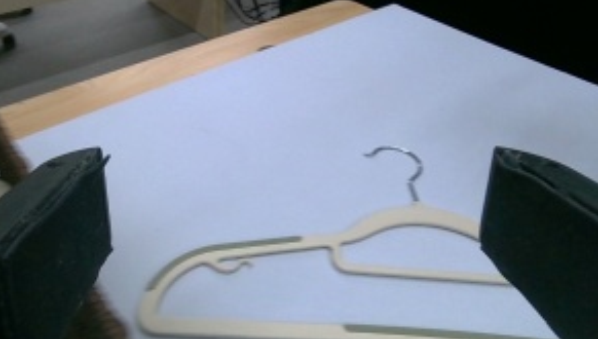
Give me the range from the camera to pixel (x=483, y=257). [mm] Roughly is fine.
Answer: The distance from the camera to pixel (x=483, y=257) comes out to 361mm.
Pixel (x=257, y=136) from pixel (x=183, y=54), distance (mm)? Roughly is fine.
Answer: The straight-line distance between pixel (x=257, y=136) and pixel (x=183, y=54) is 224mm.
Along the viewing direction, how far away is pixel (x=444, y=33) (mm)? Roughly is fine.
Answer: The distance from the camera to pixel (x=444, y=33) is 666mm.
Let me check the distance from pixel (x=483, y=257) to pixel (x=294, y=303). [mm] Roughly is fine.
Answer: Pixel (x=483, y=257) and pixel (x=294, y=303) are 154mm apart.
Depth to pixel (x=257, y=136), please. [mm] Roughly is fine.
Answer: The image puts pixel (x=257, y=136) at a depth of 441mm.
Quick check: how far is pixel (x=266, y=35) from pixel (x=444, y=33) (mm)? Roughly is fine.
Answer: Pixel (x=266, y=35) and pixel (x=444, y=33) sit about 261mm from each other.
i need the depth for pixel (x=183, y=54)
[mm] Roughly is fine.
Answer: Pixel (x=183, y=54) is at a depth of 588mm.
